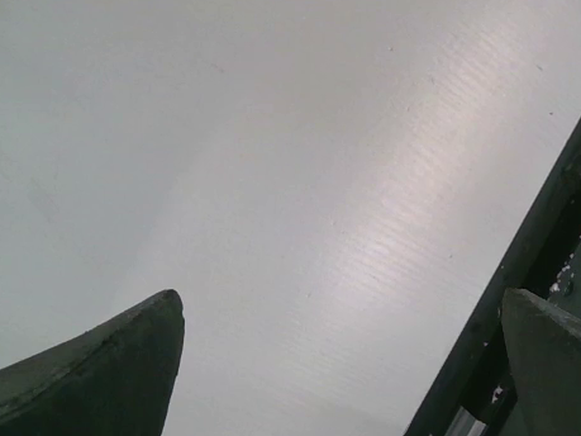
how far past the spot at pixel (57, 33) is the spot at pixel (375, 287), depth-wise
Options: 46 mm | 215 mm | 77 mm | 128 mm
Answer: 46 mm
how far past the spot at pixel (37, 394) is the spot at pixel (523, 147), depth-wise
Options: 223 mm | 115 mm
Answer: 223 mm
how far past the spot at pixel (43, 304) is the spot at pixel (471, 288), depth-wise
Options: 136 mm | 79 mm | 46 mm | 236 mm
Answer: 46 mm
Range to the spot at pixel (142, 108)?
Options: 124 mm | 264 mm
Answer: 264 mm
